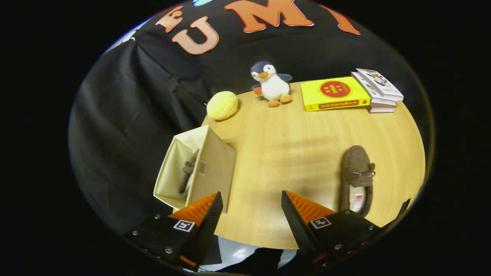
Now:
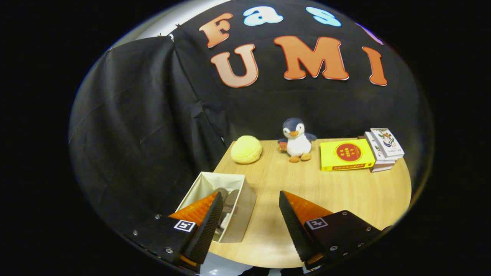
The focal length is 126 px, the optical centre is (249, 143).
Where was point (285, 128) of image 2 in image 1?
[253, 72]
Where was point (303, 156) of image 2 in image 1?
[283, 97]
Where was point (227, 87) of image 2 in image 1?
[195, 55]
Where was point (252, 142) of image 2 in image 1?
[226, 95]
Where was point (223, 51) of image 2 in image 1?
[180, 30]
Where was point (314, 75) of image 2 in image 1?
[275, 24]
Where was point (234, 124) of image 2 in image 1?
[214, 87]
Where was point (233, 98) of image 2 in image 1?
[203, 64]
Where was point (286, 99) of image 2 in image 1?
[253, 50]
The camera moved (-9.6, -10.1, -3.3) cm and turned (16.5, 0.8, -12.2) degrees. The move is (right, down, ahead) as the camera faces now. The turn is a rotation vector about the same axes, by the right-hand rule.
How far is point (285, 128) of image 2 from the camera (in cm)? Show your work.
In image 1: (253, 72)
Lens distortion: too large to triangulate
Estimated depth ≈ 53.6 cm
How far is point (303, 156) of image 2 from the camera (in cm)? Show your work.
In image 1: (283, 97)
Lens distortion: too large to triangulate
Estimated depth ≈ 54.6 cm
